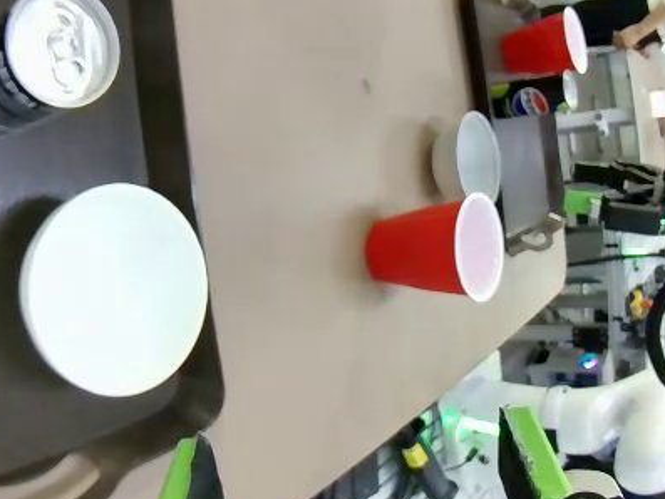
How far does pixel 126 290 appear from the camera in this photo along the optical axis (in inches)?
13.10

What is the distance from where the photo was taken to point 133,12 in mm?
382

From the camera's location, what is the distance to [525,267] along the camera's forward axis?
3.130 ft

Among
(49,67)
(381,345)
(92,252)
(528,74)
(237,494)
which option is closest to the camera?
(49,67)

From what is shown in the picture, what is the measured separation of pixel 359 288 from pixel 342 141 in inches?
5.69

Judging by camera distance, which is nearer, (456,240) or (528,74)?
(456,240)

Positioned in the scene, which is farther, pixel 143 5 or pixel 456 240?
pixel 456 240

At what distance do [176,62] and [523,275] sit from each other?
2.377 ft

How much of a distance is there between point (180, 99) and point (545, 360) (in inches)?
118.38

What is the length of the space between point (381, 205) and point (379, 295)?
0.305 ft

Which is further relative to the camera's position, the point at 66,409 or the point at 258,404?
the point at 258,404

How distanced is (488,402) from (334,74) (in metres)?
0.72

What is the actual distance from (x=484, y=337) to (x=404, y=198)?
0.919ft

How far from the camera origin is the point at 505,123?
84.3 cm

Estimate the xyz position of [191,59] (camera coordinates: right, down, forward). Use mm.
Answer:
(-106, -143, 435)

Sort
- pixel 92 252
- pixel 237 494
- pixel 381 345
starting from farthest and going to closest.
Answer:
pixel 381 345 → pixel 237 494 → pixel 92 252

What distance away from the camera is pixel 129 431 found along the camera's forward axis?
392mm

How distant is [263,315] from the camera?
19.65 inches

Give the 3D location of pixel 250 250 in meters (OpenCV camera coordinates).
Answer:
(-0.066, 0.001, 0.488)

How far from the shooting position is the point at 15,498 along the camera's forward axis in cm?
32.2

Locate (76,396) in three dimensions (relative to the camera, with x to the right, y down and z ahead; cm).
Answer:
(-16.4, 9.6, 36.1)

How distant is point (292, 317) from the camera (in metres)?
0.52

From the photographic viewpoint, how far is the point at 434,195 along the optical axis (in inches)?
27.85
